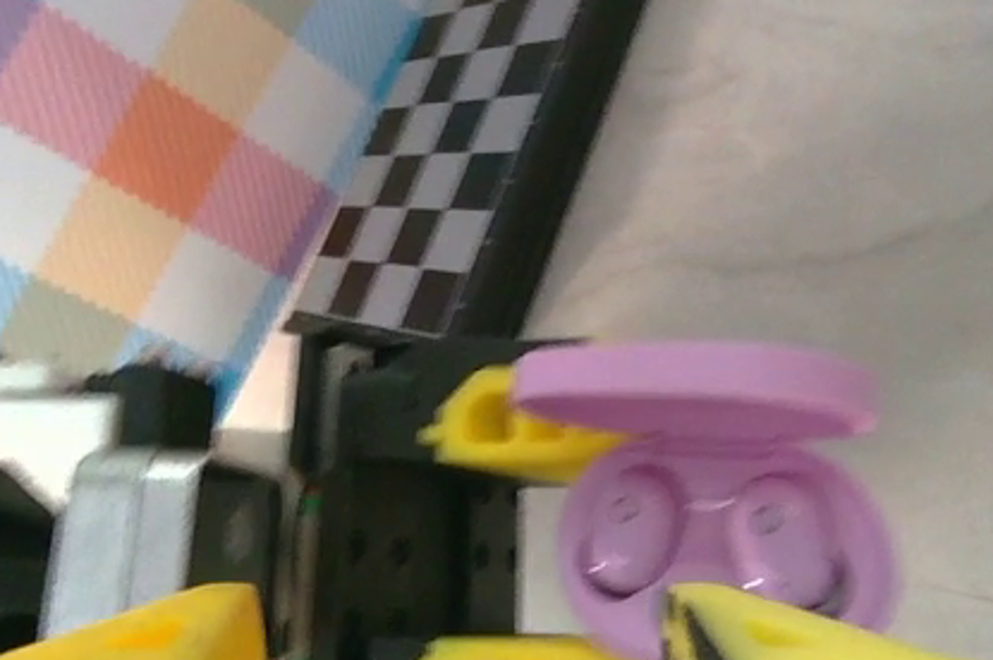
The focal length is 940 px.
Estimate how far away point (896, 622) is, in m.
0.342
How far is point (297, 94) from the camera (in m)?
0.786
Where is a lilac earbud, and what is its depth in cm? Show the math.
Location: (635, 524)
Endpoints: (613, 594), (654, 472)
Span in the image = sqrt((654 - 613)^2 + (594 - 472)^2) = 129 px
Actual span: about 2.3 cm
Depth = focal length * actual span / span in the image = 940 * 2.3 / 129 = 16.8 cm
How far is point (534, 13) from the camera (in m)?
0.605
